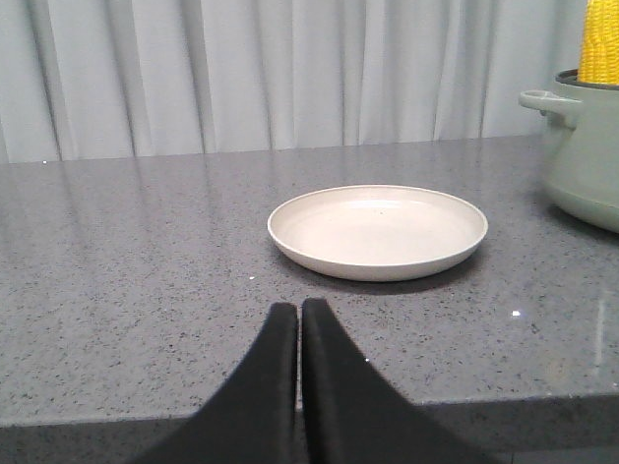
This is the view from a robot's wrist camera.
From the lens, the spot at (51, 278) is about 434 millimeters away.
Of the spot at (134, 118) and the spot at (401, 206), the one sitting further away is the spot at (134, 118).
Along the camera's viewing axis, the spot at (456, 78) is 822 millimeters out.
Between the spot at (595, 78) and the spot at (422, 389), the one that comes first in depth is the spot at (422, 389).
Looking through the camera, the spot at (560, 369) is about 296 millimeters away.
